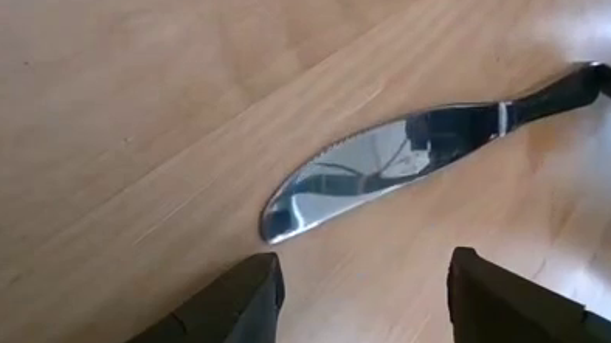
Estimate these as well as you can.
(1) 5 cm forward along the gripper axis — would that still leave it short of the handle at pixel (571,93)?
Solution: Yes.
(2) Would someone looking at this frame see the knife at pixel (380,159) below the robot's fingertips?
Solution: No.
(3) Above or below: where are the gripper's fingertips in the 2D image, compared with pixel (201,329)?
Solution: Above.
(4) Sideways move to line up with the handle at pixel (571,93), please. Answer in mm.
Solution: Right: 97 mm.
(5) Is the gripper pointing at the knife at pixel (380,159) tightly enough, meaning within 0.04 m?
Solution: Yes.
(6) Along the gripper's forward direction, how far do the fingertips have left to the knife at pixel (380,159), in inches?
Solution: ~0.9 in.
